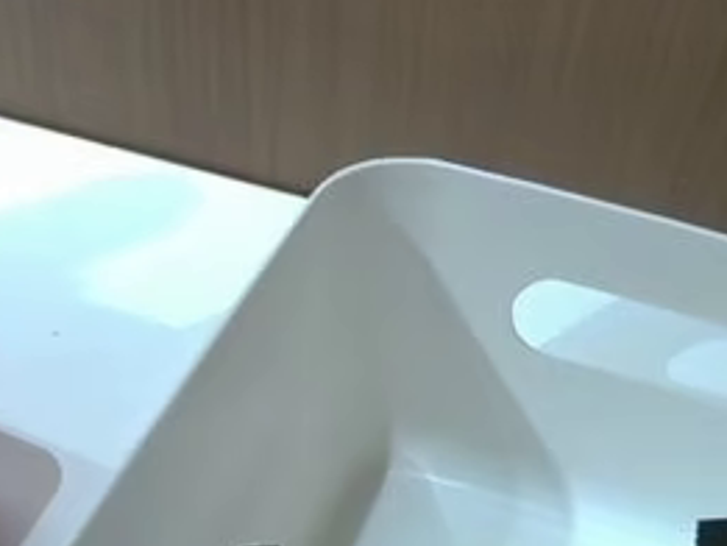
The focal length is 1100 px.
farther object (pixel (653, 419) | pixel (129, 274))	pixel (129, 274)
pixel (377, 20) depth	42 centimeters
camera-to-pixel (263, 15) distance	44 centimeters
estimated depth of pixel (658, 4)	38 centimeters
